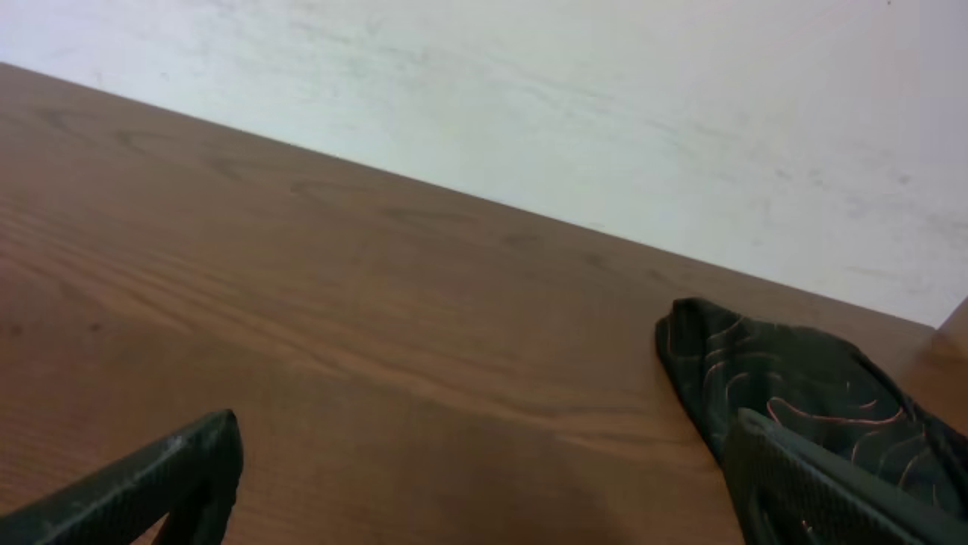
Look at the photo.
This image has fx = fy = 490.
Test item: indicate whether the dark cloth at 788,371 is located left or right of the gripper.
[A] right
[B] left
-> A
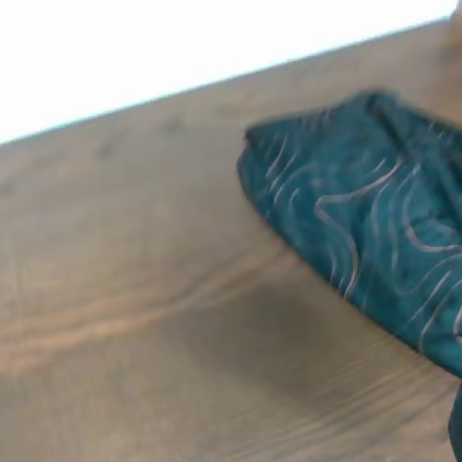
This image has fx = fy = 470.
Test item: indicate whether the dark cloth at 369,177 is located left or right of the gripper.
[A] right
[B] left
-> A
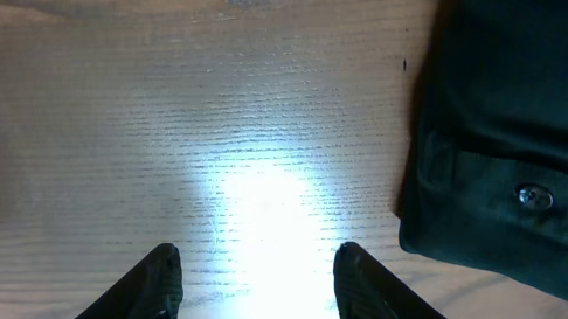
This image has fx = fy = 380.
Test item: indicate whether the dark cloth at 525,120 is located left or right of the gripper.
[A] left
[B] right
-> B
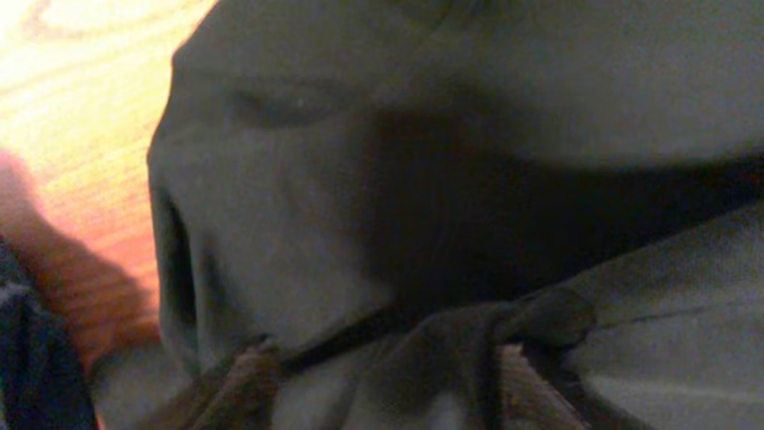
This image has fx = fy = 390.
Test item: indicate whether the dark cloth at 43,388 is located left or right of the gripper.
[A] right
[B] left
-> B
